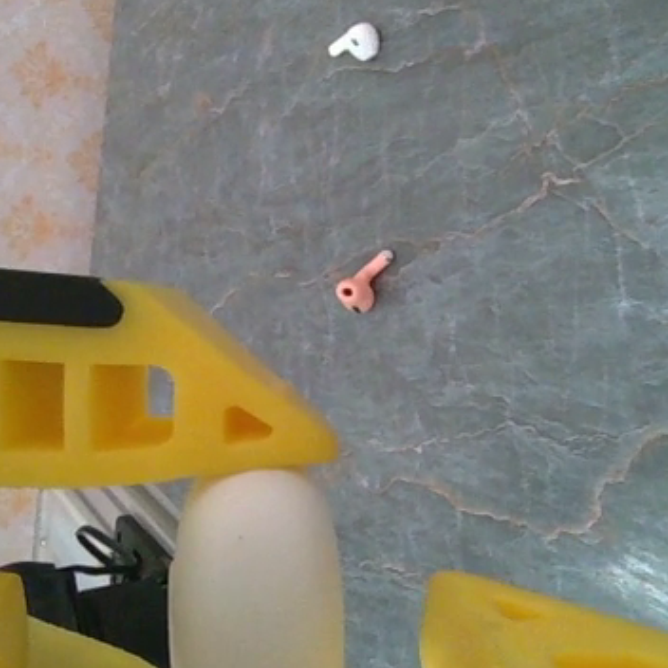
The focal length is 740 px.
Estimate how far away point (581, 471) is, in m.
0.25
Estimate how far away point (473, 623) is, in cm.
7.6
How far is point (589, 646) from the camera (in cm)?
7.1
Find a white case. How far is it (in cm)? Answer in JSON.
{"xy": [255, 619], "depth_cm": 8.6}
